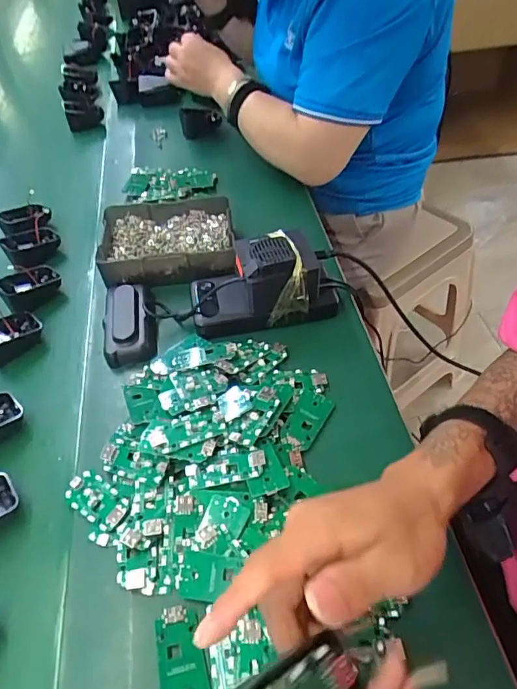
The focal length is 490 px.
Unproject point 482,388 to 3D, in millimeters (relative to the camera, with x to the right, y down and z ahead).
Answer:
(175, 34, 384)

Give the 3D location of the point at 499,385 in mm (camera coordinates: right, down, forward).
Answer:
(188, 32, 382)

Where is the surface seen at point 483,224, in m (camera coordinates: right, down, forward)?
(0.810, -0.433, 1.766)

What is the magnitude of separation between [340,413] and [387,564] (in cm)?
21.8

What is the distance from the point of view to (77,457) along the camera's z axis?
0.448 metres

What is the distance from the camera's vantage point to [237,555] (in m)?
0.363

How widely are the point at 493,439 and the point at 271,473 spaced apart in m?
0.168

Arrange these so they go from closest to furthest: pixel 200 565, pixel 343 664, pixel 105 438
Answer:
pixel 343 664 < pixel 200 565 < pixel 105 438

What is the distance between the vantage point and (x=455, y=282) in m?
1.050

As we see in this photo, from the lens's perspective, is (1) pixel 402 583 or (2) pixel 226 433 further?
(2) pixel 226 433

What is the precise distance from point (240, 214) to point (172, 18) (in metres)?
0.585

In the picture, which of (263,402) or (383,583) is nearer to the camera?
(383,583)

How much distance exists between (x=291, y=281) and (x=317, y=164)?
29.1cm

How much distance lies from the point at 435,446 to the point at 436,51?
1.896 ft

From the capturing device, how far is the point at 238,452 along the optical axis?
412mm

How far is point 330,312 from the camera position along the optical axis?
0.530m

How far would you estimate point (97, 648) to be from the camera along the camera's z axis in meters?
0.343

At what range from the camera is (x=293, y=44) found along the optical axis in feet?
2.235

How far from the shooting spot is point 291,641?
9.95 inches

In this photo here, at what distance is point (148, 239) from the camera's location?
0.622 metres

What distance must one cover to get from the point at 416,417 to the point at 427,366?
16.1 cm

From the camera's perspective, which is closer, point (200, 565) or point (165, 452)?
point (200, 565)

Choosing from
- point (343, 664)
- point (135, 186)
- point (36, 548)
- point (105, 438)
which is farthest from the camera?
point (135, 186)
